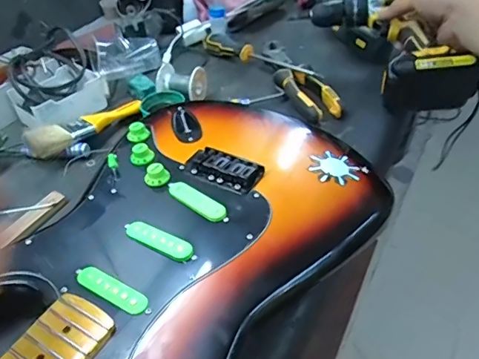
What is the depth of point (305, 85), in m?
0.642
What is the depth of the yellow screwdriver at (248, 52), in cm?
70.9
